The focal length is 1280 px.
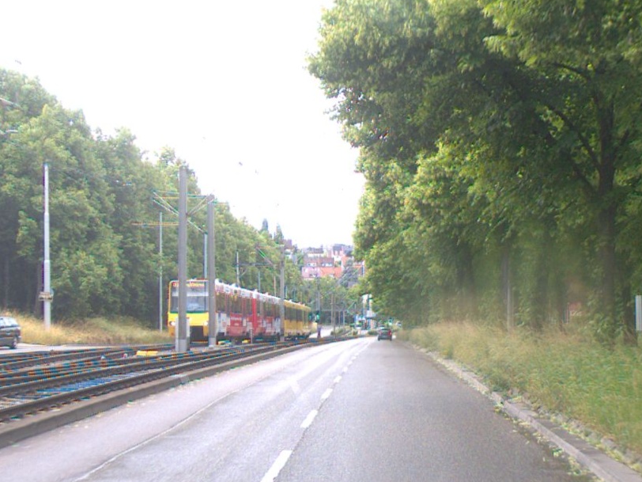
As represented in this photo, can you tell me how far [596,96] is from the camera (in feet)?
68.3

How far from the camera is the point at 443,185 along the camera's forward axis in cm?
4015

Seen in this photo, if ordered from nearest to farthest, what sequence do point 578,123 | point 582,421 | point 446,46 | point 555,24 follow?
point 555,24 < point 582,421 < point 446,46 < point 578,123

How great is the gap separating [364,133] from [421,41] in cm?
454

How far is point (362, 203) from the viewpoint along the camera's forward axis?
6260cm

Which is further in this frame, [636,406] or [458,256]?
[458,256]

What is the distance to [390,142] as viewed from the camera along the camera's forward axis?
78.2 feet

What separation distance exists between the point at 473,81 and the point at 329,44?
408cm

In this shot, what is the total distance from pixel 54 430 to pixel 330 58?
7276 mm

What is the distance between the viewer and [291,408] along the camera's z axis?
2034cm

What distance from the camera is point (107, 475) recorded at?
12075 mm

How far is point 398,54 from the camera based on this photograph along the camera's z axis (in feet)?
64.9

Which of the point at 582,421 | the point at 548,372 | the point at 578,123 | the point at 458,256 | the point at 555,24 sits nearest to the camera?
the point at 555,24

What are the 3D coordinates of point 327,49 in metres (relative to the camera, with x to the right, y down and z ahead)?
(0.12, -2.84, 20.11)

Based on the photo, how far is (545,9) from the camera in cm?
1503

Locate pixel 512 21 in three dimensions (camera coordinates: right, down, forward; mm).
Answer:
(2242, -2438, 14942)

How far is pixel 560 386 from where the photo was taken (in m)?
17.8

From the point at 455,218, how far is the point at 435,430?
31.8m

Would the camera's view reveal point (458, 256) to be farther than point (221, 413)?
Yes

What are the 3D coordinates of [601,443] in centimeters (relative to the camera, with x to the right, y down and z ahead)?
(314, 216, 1406)

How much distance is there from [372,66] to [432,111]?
10.0 feet

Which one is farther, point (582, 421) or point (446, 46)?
point (446, 46)

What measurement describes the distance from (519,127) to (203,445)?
854 centimetres
